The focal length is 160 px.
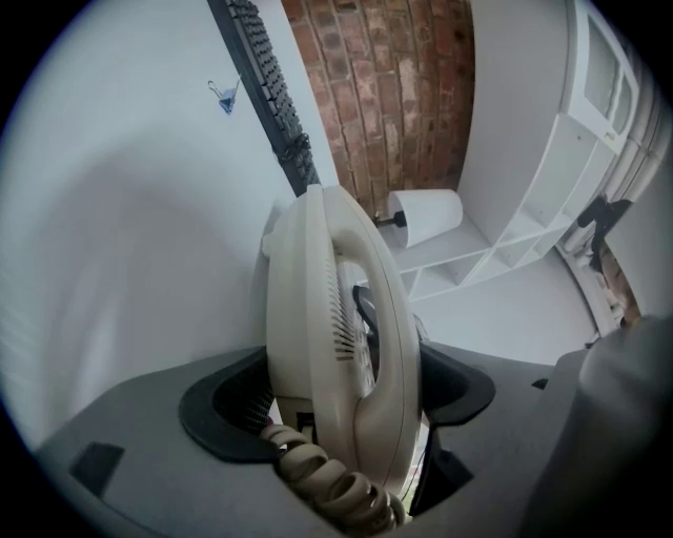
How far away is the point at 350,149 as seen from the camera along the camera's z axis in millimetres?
411

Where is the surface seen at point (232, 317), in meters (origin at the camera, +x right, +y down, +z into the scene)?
(-0.074, 0.034, 0.096)

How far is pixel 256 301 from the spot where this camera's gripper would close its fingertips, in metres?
0.08

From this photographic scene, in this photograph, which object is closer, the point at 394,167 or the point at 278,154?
the point at 278,154

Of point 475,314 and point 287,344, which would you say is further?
point 475,314

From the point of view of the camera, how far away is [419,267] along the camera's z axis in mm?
417

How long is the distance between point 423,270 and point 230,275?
749 mm

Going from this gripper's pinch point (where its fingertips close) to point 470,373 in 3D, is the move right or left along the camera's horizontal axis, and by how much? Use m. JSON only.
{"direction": "right", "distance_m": 0.048}

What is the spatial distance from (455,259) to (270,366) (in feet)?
1.65

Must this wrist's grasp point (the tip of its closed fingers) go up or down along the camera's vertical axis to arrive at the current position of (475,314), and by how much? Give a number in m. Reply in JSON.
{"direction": "down", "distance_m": 0.238}

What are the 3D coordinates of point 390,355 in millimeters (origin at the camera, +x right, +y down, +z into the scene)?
(28, 48, 79)

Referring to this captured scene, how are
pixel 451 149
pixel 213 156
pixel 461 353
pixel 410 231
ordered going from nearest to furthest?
pixel 461 353 → pixel 213 156 → pixel 410 231 → pixel 451 149

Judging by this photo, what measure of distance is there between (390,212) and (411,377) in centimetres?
44.0

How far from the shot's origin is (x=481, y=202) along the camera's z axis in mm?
382

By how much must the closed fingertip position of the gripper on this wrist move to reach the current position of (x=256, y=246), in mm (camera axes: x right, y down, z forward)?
(-86, -73, 27)

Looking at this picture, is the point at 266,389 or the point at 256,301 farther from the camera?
the point at 256,301

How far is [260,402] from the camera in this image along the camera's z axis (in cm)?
7.7

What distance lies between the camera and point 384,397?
73 mm

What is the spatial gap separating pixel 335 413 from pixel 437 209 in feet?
1.39

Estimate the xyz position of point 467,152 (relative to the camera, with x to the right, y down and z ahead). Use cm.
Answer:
(40.1, -36.3, 35.7)

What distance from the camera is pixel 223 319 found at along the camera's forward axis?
0.09 meters

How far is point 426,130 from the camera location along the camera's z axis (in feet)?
1.19

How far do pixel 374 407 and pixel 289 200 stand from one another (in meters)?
0.27

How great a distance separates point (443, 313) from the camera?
864 mm

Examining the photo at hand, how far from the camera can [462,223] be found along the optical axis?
1.498ft

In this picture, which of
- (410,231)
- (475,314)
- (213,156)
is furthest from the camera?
(475,314)

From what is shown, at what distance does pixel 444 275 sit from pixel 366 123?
2.176ft
